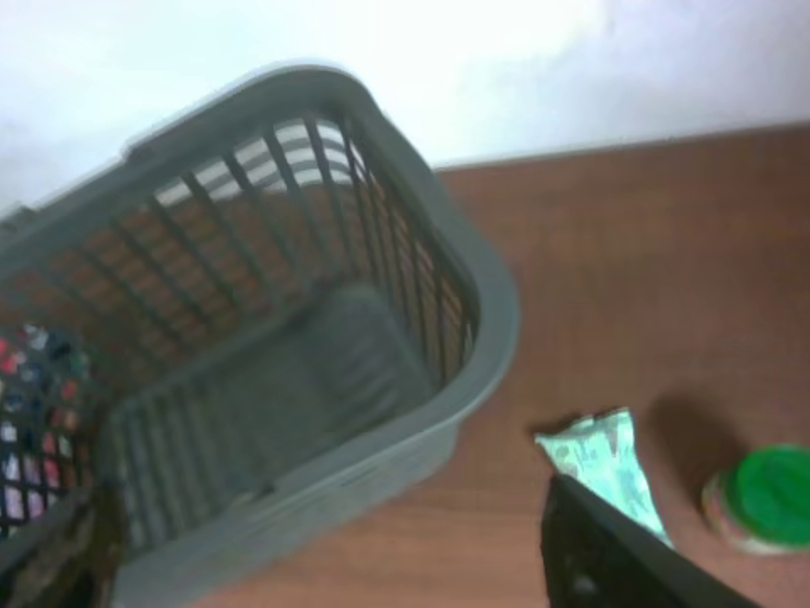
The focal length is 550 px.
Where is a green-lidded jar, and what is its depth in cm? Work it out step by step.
Location: (777, 504)
Endpoints: (769, 448), (785, 552)
Span in pixels = sqrt((785 - 769)**2 + (552 - 448)**2) = 105 px
Actual span ~ 6.8 cm
Depth = focal length * actual span / span in pixels = 550 * 6.8 / 105 = 35.6 cm
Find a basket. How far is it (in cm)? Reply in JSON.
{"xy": [218, 336], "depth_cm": 63.2}
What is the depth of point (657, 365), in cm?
50.8
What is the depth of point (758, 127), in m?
0.594
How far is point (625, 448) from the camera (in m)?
0.470
